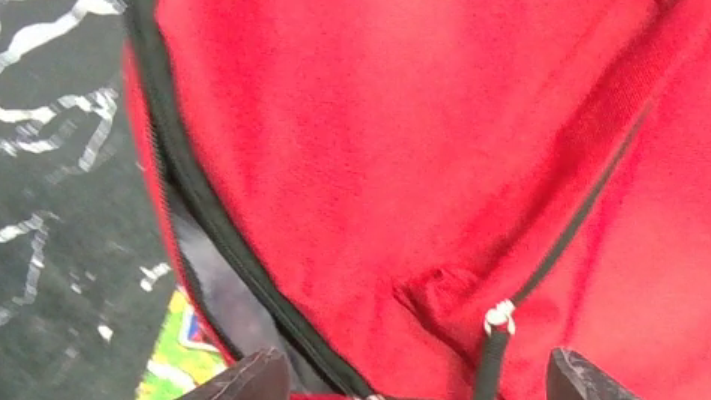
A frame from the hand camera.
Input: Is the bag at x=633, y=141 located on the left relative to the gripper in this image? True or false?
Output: False
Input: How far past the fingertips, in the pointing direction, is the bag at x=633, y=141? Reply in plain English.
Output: The axial distance from the jaws to the bag at x=633, y=141 is 15.1 centimeters.
